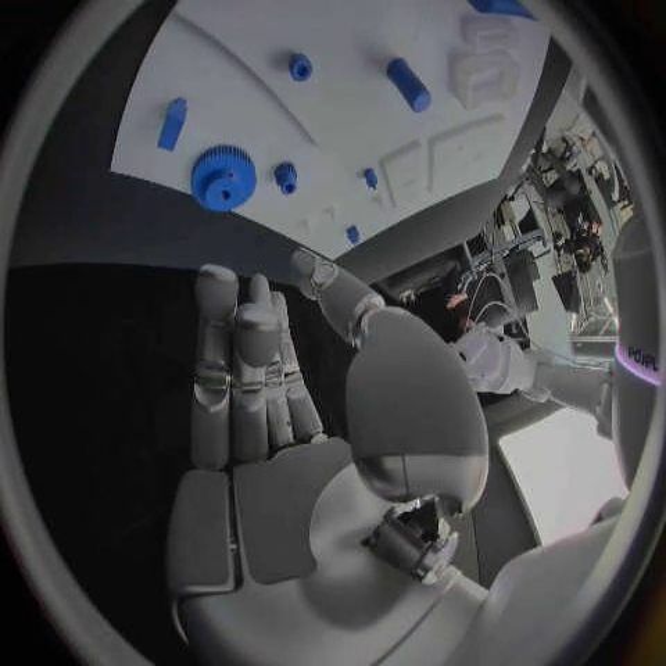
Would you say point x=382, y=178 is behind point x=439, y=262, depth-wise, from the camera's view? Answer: No
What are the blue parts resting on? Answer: The blue parts are resting on a white surface.
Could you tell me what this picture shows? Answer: A grey robotic hand is held open near a white surface with several blue parts on it, with a cluttered room in the background.
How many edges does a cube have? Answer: Twelve edges
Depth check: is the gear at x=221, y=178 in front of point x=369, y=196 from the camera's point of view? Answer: Yes
